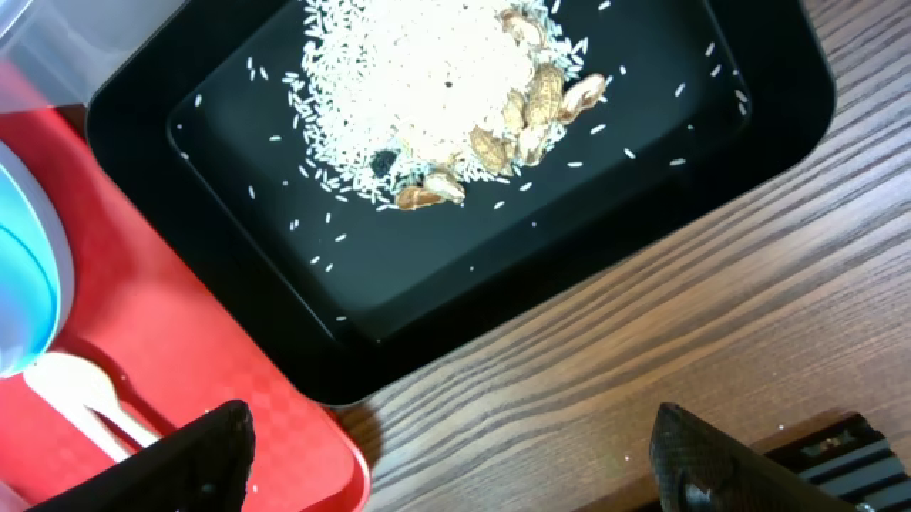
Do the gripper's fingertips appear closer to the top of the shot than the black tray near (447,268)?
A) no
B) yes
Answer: A
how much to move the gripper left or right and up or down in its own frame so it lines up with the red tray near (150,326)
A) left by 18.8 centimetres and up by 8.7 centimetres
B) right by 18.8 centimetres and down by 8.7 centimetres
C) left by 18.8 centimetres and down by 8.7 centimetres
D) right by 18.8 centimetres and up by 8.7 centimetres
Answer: C
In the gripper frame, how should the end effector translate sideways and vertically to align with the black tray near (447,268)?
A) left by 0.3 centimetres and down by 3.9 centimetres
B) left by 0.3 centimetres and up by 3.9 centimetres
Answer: A
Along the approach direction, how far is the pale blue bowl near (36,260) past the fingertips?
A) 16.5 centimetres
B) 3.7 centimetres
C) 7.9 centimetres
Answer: A
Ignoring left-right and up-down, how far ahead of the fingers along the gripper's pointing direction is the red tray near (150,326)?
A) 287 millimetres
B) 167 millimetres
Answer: B
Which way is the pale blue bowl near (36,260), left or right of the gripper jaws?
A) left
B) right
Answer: A
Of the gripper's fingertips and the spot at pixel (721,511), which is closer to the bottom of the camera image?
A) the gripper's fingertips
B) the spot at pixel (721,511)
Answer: B
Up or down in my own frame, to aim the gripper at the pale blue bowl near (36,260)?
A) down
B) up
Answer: A
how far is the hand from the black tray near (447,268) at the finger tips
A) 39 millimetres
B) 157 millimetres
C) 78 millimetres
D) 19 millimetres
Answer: B
